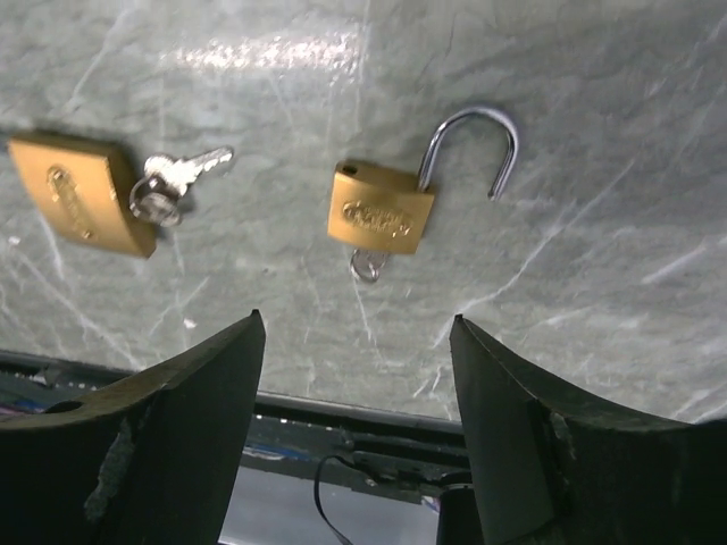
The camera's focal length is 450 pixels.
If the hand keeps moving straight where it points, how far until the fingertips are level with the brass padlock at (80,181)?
6.3cm forward.
